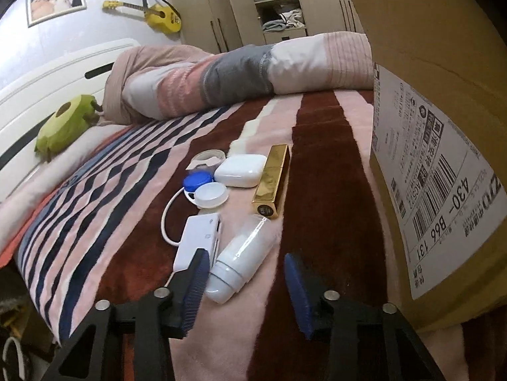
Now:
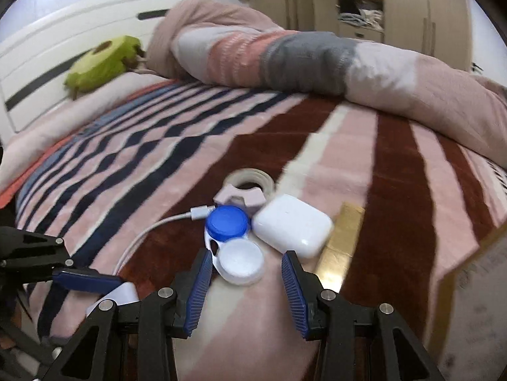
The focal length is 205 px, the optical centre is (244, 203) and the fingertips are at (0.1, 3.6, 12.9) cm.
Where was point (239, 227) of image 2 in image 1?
[206, 179]
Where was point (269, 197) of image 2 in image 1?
[223, 159]
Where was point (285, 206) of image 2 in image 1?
[235, 160]
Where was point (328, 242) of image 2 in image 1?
[265, 165]
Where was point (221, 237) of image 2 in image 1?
[194, 187]
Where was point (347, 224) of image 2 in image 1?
[277, 153]
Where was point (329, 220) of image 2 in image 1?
[265, 157]
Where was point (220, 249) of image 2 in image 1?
[196, 192]
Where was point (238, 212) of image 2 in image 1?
[204, 173]
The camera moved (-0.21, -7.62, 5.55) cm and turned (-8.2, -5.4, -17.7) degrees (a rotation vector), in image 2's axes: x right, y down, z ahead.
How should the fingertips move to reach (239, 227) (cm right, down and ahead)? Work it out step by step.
In image 1: (206, 179)
Lens distortion: small
Corrected for the turn = (206, 179) rotated by (8.2, 5.4, 17.7) degrees = (238, 142)
Disparity in y = 142 - 227 = -85 px
Pixels from centre = 142 - 203 = -61 px
Depth = (focal length * move down - pixels from centre * move ahead) / disparity = (205 * (-7.62) - (-61) * 5.55) / (-85) = (-1562.1 - (-338.55)) / (-85) = -1223.55 / (-85) = 14.4 cm
Right of the camera = (x - centre x) * depth / focal length = (239 - 244) * 14.4 / 205 = -0.4 cm
Down from the camera = (y - centre y) * depth / focal length = (227 - 203) * 14.4 / 205 = 1.7 cm
Offset = (right, down, depth) - fingertips = (-0.4, 1.7, 14.4) - (0.1, 3.6, 12.9) = (-0.5, -1.9, 1.5) cm
Between the fingers? no
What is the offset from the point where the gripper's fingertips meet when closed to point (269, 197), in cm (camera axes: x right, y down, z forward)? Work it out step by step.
In image 1: (223, 159)
Lens distortion: small
Corrected for the turn = (223, 159) rotated by (8.2, 5.4, 17.7) degrees = (261, 126)
Disparity in y = 126 - 197 = -71 px
Pixels from centre = 126 - 203 = -77 px
Depth = (focal length * move down - pixels from centre * move ahead) / disparity = (205 * (-7.62) - (-77) * 5.55) / (-71) = (-1562.1 - (-427.35)) / (-71) = -1134.75 / (-71) = 16.0 cm
Right of the camera = (x - centre x) * depth / focal length = (269 - 244) * 16.0 / 205 = 2.0 cm
Down from the camera = (y - centre y) * depth / focal length = (197 - 203) * 16.0 / 205 = -0.5 cm
Offset = (right, down, depth) - fingertips = (2.0, -0.5, 16.0) - (0.1, 3.6, 12.9) = (1.9, -4.1, 3.1) cm
Between the fingers? no
